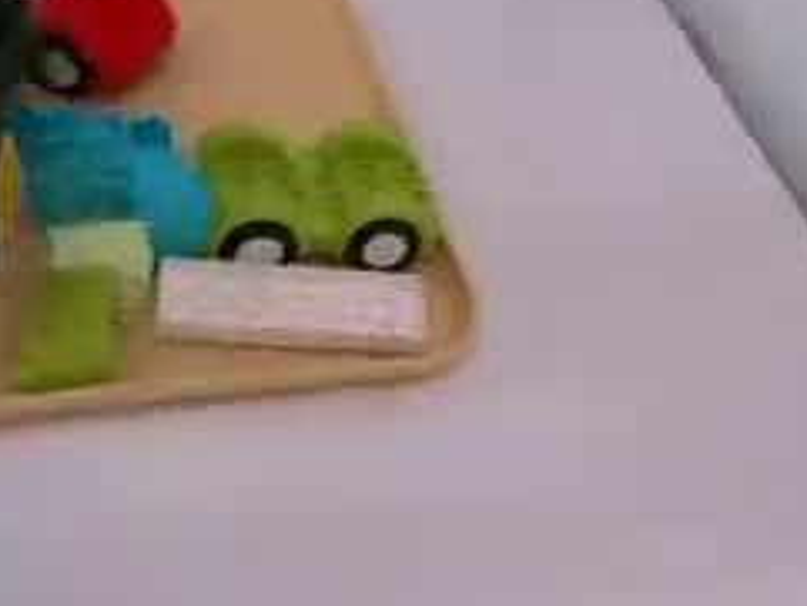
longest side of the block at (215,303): 0.095 m.
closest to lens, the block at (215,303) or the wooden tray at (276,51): The block.
